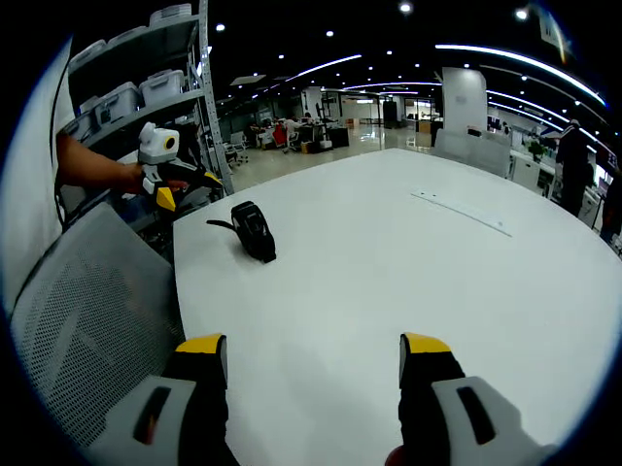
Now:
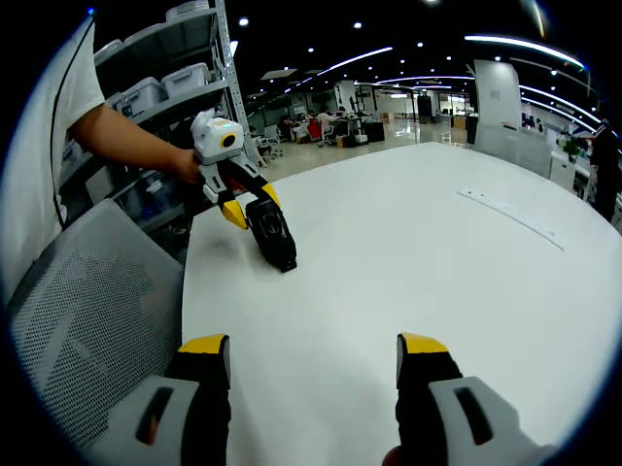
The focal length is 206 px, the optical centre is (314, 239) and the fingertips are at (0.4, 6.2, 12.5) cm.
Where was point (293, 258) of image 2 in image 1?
[273, 254]
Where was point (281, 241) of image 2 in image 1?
[263, 238]
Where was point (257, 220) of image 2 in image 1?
[243, 220]
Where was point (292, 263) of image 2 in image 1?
[273, 258]
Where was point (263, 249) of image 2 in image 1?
[247, 245]
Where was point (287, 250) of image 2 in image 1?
[268, 247]
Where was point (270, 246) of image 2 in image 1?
[254, 242]
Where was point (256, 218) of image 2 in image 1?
[242, 219]
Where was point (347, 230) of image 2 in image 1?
[316, 230]
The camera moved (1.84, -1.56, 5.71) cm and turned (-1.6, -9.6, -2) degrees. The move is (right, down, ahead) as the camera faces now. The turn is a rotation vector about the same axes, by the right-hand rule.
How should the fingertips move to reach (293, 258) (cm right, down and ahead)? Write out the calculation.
Match in image 1: (273, 254)
Lens distortion: small
Without the rotation = (273, 254) rotated by (1.6, 9.6, 2) degrees = (308, 247)
Parallax in x = 308 - 293 = 15 px
Pixels from centre = 308 - 314 = -6 px
Depth = (focal length × move right - pixels from centre × move ahead) / parallax = (206 × 1.84 - (-6) × 5.71) / 15 = (379.04 - (-34.26)) / 15 = 413.3 / 15 = 27.6 cm
Right of the camera = (x - centre x) × depth / focal length = (293 - 314) × 27.6 / 206 = -2.8 cm
Down from the camera = (y - centre y) × depth / focal length = (258 - 239) × 27.6 / 206 = 2.5 cm
From the fingertips = (right, down, depth) - fingertips = (-2.8, 2.5, 27.6) - (0.4, 6.2, 12.5) = (-3.2, -3.7, 15.1) cm
Between the fingers? no
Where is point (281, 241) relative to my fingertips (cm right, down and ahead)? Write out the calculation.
Match in image 1: (263, 238)
Lens distortion: small
Without the rotation = (263, 238) rotated by (1.6, 9.6, 2) degrees = (299, 231)
Parallax in x = 299 - 281 = 18 px
Pixels from centre = 299 - 314 = -15 px
Depth = (focal length × move right - pixels from centre × move ahead) / parallax = (206 × 1.84 - (-15) × 5.71) / 18 = (379.04 - (-85.65)) / 18 = 464.69 / 18 = 25.8 cm
Right of the camera = (x - centre x) × depth / focal length = (281 - 314) × 25.8 / 206 = -4.1 cm
Down from the camera = (y - centre y) × depth / focal length = (241 - 239) × 25.8 / 206 = 0.3 cm
From the fingertips = (right, down, depth) - fingertips = (-4.1, 0.3, 25.8) - (0.4, 6.2, 12.5) = (-4.5, -5.9, 13.3) cm
Between the fingers? no
